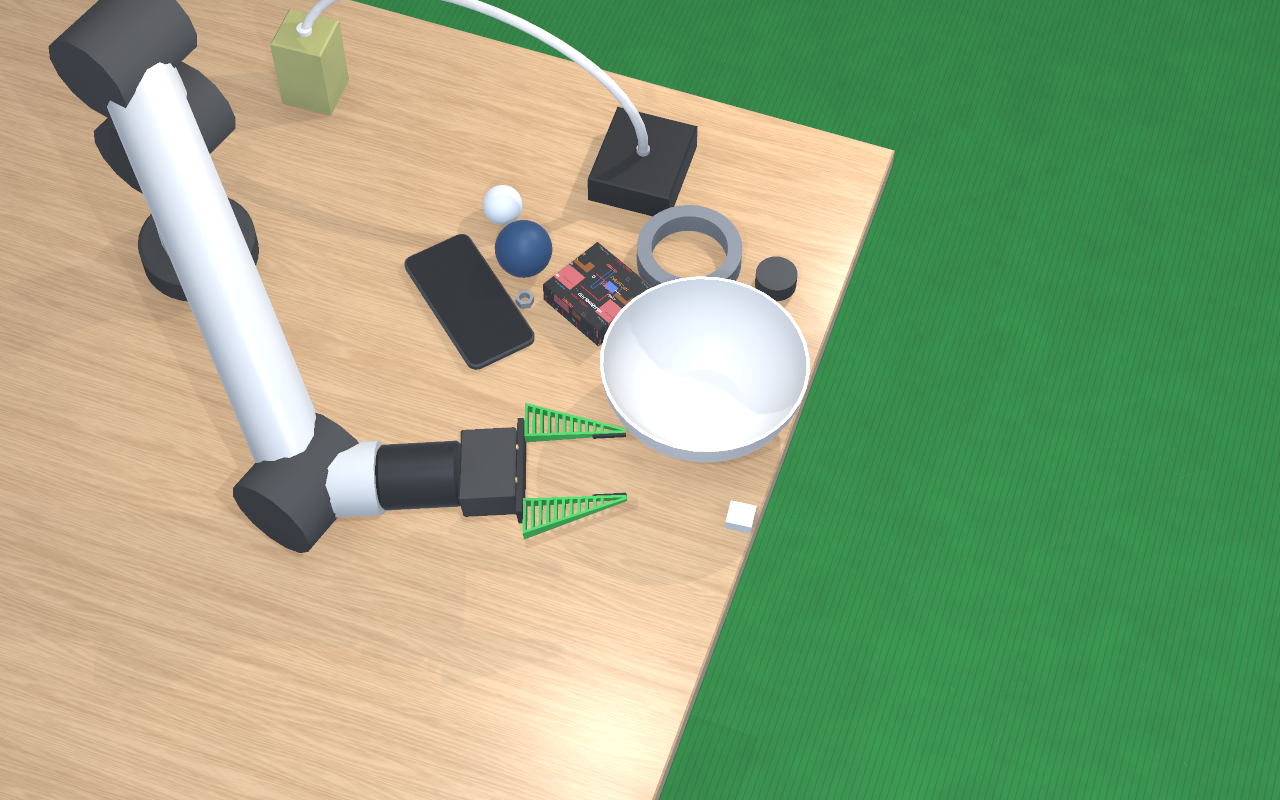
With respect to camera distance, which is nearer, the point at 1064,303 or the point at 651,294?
the point at 651,294

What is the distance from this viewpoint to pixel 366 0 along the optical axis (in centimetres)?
345.7

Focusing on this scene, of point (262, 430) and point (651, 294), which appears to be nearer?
point (262, 430)

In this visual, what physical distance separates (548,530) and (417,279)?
13.74 inches

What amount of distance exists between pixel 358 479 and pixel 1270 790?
1.47 meters

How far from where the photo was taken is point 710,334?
199.7cm

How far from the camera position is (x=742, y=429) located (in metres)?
1.96

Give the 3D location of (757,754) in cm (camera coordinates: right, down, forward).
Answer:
(15.6, 47.0, 274.7)

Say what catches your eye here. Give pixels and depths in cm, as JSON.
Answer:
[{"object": "ball", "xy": [502, 204], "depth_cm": 205.9}, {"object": "nut", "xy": [524, 295], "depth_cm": 204.0}]

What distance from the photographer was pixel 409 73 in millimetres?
2197

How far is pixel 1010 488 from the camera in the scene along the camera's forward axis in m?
2.97

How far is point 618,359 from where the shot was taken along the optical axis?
1957 millimetres

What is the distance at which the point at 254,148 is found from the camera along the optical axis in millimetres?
2141

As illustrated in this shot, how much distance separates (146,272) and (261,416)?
29.2 cm

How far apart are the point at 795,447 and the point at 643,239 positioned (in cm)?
100.0

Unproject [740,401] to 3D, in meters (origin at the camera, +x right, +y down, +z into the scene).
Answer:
(0.096, 0.001, 1.976)

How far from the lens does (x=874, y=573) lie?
289.3 cm

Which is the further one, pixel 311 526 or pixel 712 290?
pixel 712 290
